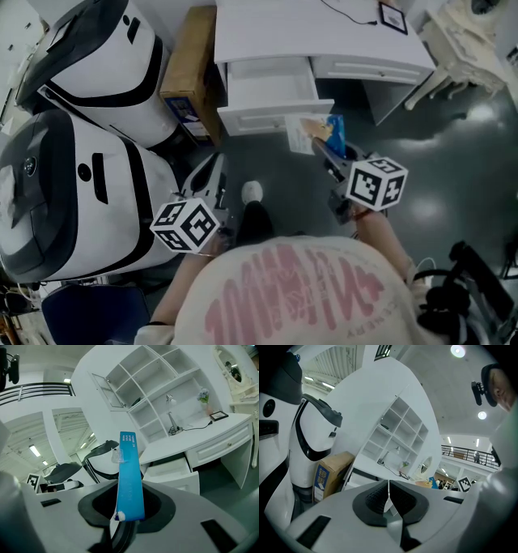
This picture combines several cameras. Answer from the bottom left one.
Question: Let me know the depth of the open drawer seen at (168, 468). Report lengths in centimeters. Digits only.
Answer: 57.8

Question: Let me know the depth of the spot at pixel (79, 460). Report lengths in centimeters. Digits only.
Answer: 572.3

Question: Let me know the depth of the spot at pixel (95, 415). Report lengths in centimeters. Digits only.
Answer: 140.5

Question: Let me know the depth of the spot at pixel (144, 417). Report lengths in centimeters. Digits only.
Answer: 95.1

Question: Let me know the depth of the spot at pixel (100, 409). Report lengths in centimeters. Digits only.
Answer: 128.0

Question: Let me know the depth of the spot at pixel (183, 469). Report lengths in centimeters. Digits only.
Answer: 47.6

